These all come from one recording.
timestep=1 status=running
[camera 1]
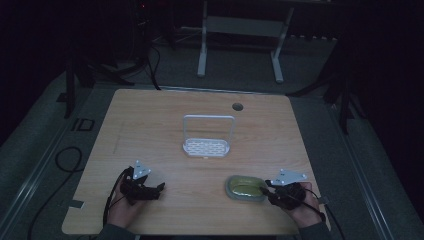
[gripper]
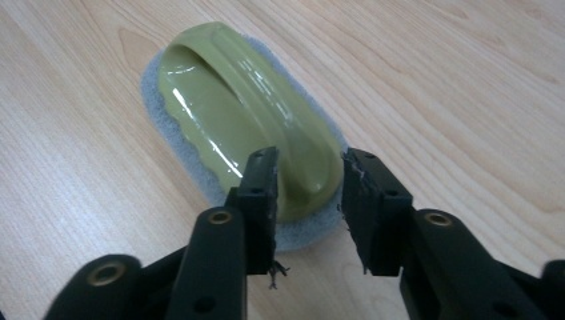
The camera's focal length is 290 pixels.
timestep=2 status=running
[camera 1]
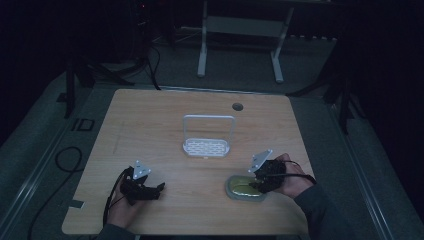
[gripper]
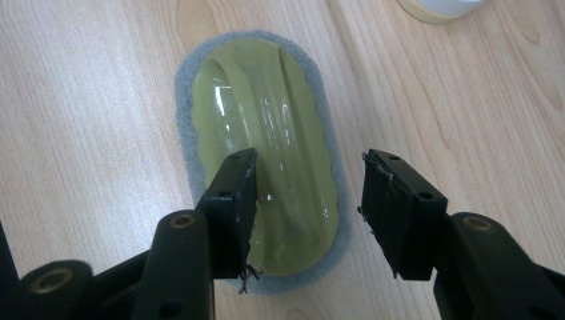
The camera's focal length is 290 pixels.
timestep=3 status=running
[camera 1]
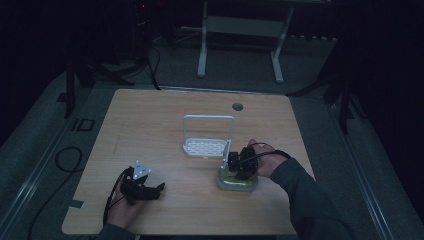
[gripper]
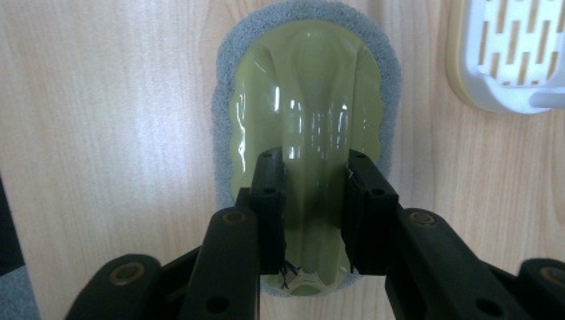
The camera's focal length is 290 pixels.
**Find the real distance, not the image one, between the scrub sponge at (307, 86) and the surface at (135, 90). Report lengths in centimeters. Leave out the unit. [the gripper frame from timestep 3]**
11.1

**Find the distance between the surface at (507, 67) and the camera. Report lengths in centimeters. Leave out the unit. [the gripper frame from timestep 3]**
15.9

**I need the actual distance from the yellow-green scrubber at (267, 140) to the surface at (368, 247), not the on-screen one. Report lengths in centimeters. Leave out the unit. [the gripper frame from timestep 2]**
9.9

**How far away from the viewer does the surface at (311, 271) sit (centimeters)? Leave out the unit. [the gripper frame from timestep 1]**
15.0

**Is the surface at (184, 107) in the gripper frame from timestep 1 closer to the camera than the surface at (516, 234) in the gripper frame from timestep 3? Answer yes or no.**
Yes.

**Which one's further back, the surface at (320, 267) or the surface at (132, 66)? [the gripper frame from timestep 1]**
surface at (132, 66)

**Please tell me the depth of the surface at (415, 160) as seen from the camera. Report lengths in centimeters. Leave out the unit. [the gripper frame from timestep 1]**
18.3

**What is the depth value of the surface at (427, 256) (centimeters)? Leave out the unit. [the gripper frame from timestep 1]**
6.1

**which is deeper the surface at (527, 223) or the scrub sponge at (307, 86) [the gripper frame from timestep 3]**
surface at (527, 223)

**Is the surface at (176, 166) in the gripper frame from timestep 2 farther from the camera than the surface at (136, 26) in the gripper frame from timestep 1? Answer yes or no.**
No.

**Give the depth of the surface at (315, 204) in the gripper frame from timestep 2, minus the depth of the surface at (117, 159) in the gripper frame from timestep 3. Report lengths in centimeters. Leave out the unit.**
-2.7

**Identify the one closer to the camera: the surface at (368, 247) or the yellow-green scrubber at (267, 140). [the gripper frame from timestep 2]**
yellow-green scrubber at (267, 140)

